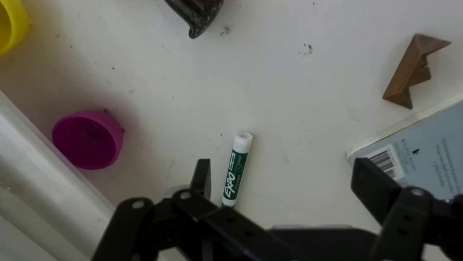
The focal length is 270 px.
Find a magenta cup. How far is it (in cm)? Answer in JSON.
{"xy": [87, 134], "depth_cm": 27.1}
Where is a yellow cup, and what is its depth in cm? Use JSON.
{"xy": [15, 21], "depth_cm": 20.5}
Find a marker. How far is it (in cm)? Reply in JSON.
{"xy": [243, 138], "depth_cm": 26.9}
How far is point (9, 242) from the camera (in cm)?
23.2
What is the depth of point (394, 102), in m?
0.258
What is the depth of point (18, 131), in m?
0.205
